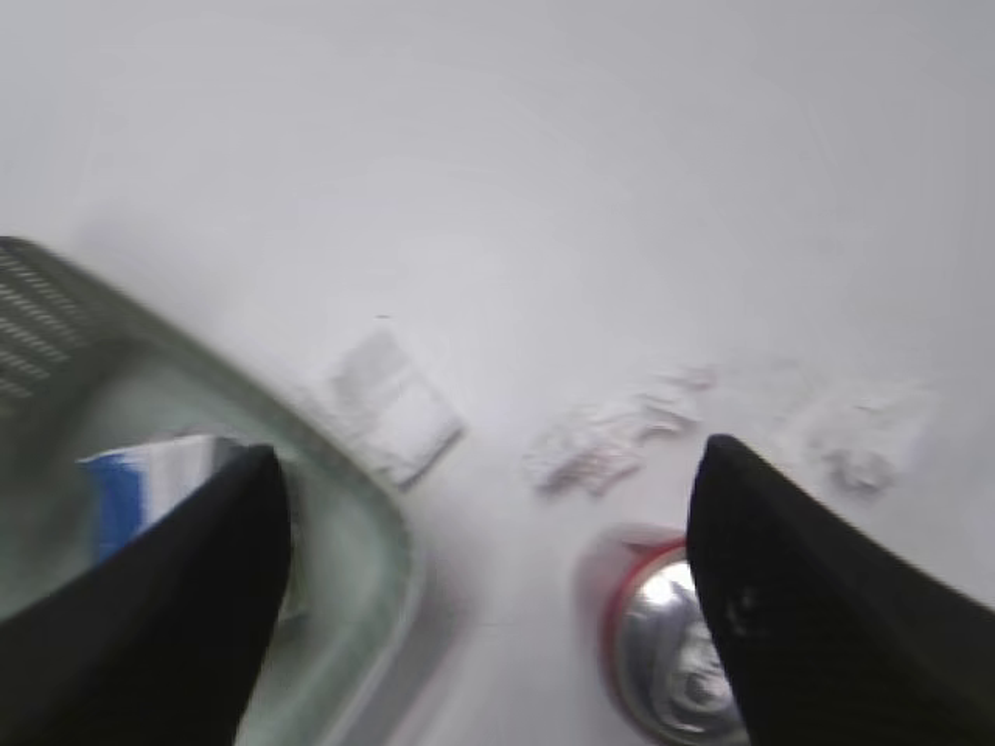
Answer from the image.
The basket at (98, 376) - right of the hand or not?
a) Yes
b) No
b

What forward advance puts the fingertips level with the basket at (98, 376)?
a) 21.9 cm
b) 12.2 cm
a

